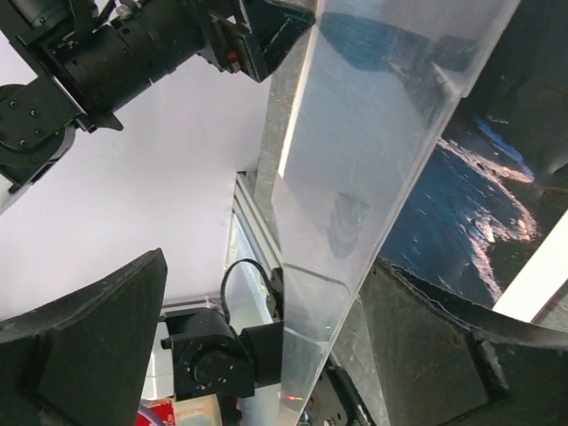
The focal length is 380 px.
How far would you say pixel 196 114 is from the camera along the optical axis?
1.839 ft

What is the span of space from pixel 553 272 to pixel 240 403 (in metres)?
0.643

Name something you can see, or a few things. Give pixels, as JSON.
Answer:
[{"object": "clear sheet", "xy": [334, 195]}]

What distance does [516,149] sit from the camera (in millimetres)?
185

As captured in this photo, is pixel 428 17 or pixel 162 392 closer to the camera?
pixel 428 17

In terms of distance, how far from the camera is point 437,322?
0.270 feet

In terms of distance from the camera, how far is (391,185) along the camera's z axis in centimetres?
27.0

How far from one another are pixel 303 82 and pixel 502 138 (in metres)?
0.236

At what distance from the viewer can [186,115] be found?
21.89 inches

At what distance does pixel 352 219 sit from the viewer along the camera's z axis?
31.8 centimetres

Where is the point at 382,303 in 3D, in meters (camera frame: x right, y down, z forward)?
(0.030, 0.028, 0.120)

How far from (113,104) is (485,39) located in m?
0.261

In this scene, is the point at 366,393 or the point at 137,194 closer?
the point at 366,393

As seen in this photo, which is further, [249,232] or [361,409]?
[249,232]

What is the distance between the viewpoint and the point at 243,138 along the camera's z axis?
24.03 inches

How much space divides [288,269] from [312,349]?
0.099 m

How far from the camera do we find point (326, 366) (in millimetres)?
374

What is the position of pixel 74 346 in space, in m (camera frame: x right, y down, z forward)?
(-0.043, 0.027, 0.076)
